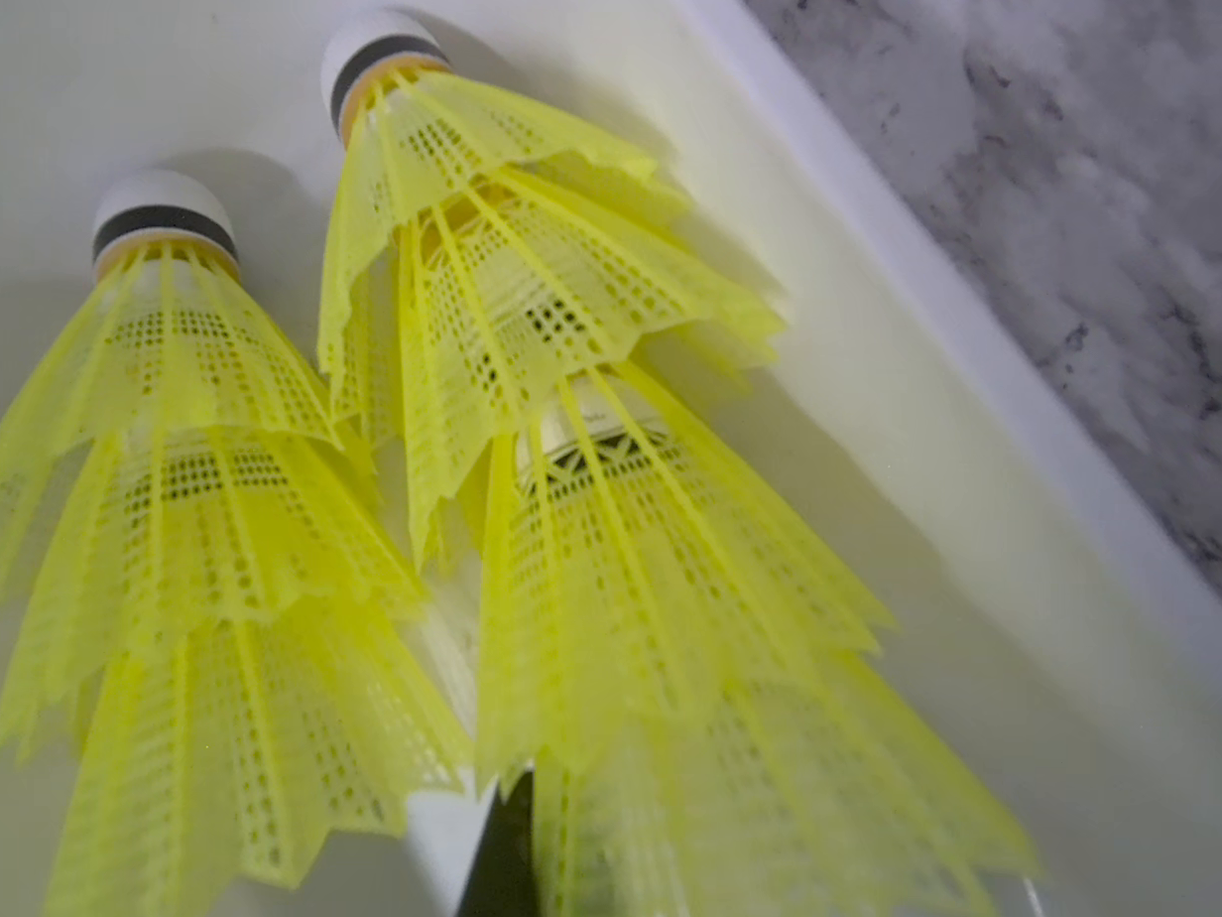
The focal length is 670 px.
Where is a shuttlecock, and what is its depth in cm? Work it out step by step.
Pixel: (502, 272)
Edges: (319, 332), (630, 144)
Span in the image = sqrt((630 - 319)**2 + (332 - 144)**2) = 363 px
Physical span ~ 5.5 cm
Depth = focal length * physical span / span in the image = 670 * 5.5 / 363 = 10.2 cm
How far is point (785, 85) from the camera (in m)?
0.069
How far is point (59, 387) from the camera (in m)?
0.109
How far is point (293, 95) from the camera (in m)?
0.142
